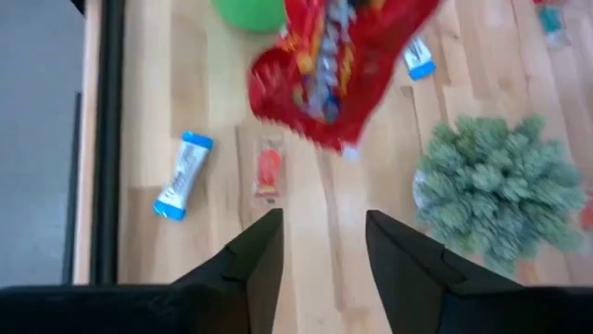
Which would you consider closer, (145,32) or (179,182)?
(179,182)

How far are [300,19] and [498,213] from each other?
24.3cm

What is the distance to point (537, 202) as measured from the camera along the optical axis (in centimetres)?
25.1

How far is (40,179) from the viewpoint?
1.078 meters

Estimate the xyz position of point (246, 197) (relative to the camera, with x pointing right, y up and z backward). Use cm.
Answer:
(-6.0, -3.1, -34.2)

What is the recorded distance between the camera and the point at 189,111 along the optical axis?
13.79 inches

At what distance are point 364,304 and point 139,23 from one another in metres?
0.425

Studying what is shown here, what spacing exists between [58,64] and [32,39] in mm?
146

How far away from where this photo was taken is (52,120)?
3.679ft

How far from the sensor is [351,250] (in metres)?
0.347

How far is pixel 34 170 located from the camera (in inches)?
42.58

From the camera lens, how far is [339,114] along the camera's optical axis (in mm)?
120

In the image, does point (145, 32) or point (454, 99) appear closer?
point (145, 32)

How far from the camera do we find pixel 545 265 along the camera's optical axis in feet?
1.232

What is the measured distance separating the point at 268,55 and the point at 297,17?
0.016 meters

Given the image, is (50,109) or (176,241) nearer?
(176,241)

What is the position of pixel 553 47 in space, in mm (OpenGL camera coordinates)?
(377, 180, -440)
